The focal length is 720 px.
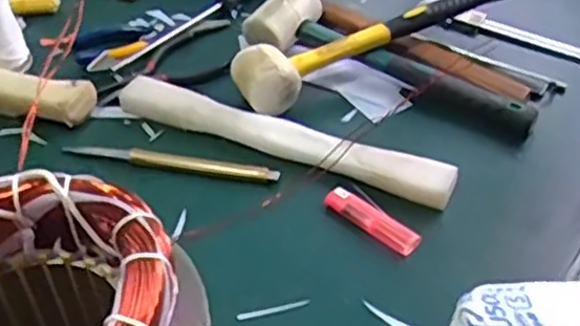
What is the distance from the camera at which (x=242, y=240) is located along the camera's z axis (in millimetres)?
531

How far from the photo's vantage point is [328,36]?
2.289 feet

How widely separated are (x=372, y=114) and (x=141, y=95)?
8.11 inches

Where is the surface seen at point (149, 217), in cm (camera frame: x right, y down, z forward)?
(-6.0, 2.3, 31.2)

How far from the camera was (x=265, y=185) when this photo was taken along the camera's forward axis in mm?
572

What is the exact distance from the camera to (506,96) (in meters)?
0.625

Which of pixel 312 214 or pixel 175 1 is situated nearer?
pixel 312 214

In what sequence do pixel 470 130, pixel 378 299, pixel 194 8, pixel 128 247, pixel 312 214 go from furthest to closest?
pixel 194 8
pixel 470 130
pixel 312 214
pixel 378 299
pixel 128 247

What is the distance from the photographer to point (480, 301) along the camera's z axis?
333 mm

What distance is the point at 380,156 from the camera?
0.568 m

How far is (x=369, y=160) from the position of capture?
0.565 meters

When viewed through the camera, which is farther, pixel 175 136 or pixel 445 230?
pixel 175 136

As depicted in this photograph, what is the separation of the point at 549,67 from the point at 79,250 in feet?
1.724

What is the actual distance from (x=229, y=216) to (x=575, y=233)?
0.855 ft

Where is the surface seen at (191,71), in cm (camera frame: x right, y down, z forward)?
(-9.2, -8.6, 67.8)

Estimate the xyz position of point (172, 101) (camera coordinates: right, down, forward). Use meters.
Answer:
(-0.102, -0.054, 0.634)

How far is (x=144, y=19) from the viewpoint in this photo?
76.5cm

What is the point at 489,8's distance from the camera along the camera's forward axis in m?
0.737

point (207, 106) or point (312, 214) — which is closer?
point (312, 214)

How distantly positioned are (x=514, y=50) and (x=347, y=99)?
0.195 metres

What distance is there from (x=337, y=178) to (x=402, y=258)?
85mm

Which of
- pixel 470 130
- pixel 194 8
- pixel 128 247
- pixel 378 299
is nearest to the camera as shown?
pixel 128 247

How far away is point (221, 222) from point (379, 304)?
0.136 meters
